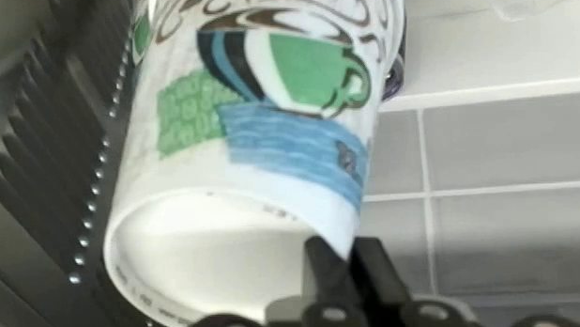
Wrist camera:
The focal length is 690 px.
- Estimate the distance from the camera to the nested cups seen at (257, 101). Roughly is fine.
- 17 centimeters
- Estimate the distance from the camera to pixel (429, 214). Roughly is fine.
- 62 centimeters
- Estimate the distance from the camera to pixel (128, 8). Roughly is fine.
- 47 centimeters
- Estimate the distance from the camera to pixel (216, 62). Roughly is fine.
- 18 centimeters
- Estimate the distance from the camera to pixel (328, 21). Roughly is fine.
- 19 centimeters
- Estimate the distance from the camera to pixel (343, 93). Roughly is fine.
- 18 centimeters
